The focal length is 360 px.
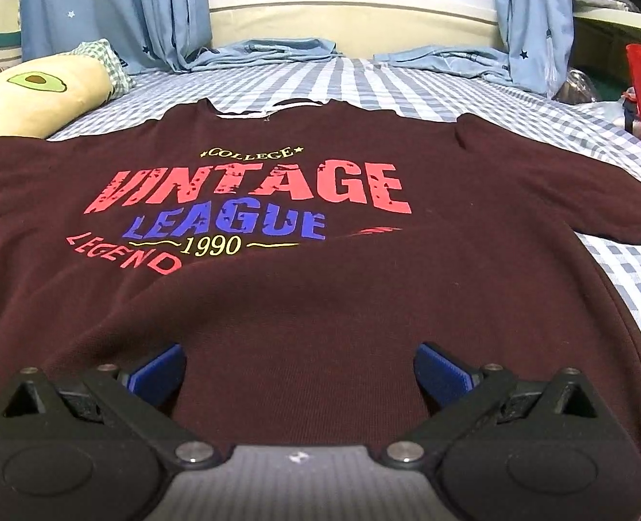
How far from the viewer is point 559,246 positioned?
198 mm

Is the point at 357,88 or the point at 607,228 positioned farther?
the point at 357,88

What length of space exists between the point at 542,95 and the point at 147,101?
1.128 m

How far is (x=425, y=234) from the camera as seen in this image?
0.203 m

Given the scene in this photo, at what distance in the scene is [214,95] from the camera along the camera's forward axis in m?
0.641

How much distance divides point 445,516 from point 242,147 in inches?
14.69

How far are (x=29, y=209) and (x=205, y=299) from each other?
243mm

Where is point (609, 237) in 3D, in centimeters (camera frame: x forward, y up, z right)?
(24.2, 2.1, 25.8)

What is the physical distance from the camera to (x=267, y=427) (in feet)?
0.385

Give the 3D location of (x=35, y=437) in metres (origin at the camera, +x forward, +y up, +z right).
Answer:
(0.048, -0.036, -0.056)

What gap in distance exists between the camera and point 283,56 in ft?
3.583

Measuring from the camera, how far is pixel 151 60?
1126 millimetres

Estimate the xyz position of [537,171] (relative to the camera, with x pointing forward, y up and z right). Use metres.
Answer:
(0.299, 0.087, 0.214)

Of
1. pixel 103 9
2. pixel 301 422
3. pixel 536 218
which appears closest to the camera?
pixel 301 422

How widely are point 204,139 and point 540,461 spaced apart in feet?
1.376

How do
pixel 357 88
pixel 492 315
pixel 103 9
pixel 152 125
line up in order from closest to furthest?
pixel 492 315 < pixel 152 125 < pixel 357 88 < pixel 103 9

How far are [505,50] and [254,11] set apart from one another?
95.2cm

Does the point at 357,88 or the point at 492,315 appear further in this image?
the point at 357,88

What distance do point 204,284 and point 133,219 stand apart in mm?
133

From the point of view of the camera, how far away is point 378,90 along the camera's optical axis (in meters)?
0.679

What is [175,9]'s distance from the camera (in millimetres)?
943

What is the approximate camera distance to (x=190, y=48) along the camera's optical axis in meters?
1.063

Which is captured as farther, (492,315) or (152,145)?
(152,145)
